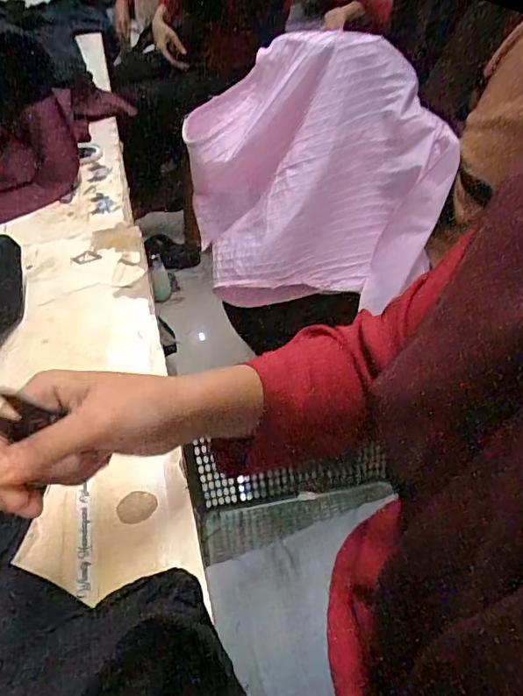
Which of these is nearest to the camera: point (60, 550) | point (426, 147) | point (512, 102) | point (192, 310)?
point (60, 550)

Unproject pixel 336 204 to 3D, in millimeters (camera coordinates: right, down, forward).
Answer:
(114, -218, 791)

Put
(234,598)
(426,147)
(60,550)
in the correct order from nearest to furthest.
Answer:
(60,550)
(234,598)
(426,147)

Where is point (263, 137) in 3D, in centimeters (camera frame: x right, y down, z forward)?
(0.3, -32.0, 79.0)

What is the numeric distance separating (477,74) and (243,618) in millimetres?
765

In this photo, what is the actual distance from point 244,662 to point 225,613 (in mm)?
42

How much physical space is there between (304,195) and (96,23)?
3.648 feet

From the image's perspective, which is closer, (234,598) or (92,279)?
(234,598)

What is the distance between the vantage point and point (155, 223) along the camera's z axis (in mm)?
1969

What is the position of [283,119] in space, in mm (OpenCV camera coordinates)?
(34, -344, 784)

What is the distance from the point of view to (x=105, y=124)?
2.942 feet

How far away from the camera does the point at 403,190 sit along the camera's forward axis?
821 millimetres

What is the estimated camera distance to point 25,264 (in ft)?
1.914

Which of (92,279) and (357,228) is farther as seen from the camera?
(357,228)

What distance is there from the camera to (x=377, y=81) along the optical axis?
72.6 centimetres

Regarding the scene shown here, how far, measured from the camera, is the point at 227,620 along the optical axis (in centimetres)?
46.2

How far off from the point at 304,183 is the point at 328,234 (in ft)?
0.315

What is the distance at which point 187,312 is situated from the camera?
5.878 feet

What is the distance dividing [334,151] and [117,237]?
336 millimetres

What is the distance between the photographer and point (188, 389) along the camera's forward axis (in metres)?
0.298

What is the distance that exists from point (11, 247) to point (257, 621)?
424 mm

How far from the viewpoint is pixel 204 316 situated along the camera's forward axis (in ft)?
6.037
